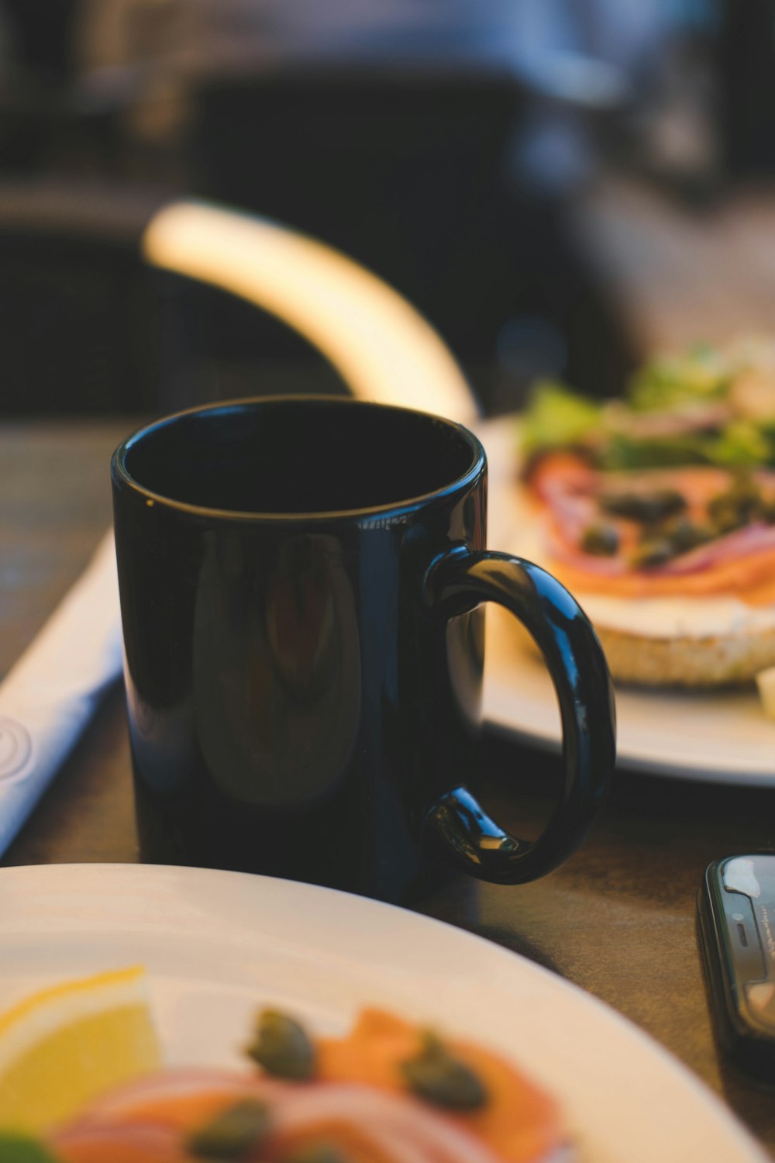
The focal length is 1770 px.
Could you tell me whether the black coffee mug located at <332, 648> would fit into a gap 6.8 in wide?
Yes.

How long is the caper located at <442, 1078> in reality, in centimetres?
1.5 cm.

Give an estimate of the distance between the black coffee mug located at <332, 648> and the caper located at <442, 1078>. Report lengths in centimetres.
9.7 cm.

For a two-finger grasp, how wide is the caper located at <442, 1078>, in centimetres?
0.9 cm.

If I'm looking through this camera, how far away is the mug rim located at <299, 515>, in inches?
14.2 in.

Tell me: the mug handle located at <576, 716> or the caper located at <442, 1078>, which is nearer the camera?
The caper.

